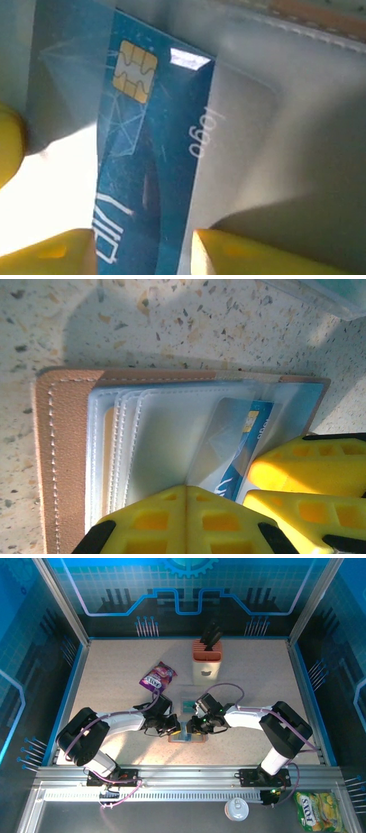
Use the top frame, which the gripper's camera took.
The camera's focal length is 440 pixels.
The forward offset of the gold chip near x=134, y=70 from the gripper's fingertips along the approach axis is 1.7 centimetres.
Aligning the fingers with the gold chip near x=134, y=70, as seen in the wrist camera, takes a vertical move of 3.4 centimetres up.
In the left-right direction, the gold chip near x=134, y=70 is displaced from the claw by 0.2 centimetres to the left.
